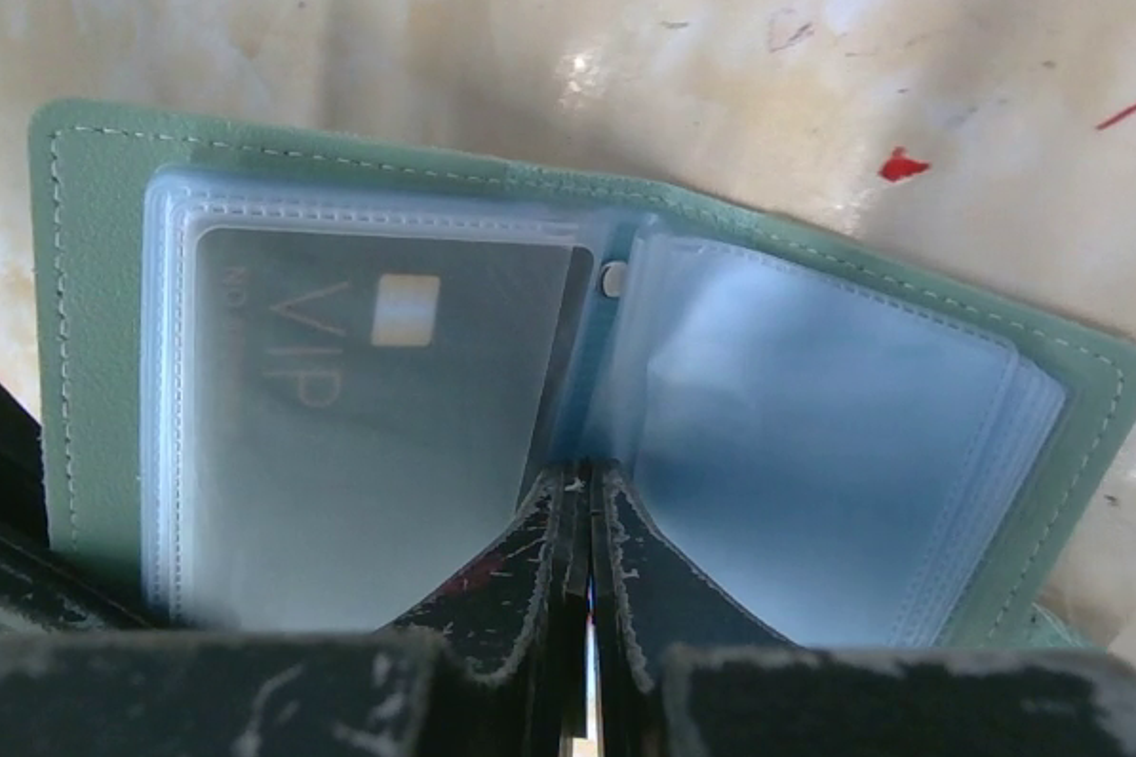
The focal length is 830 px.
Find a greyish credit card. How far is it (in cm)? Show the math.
Pixel: (375, 352)
Edges: (182, 425), (536, 443)
Size in the image = √((536 − 182)² + (443 − 425)²) = 354 px
Actual size ≈ 5.5 cm
Depth = focal length × actual size / size in the image = 830 × 5.5 / 354 = 12.9 cm
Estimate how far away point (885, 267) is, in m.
0.12
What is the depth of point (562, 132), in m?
0.14
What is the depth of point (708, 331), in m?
0.14
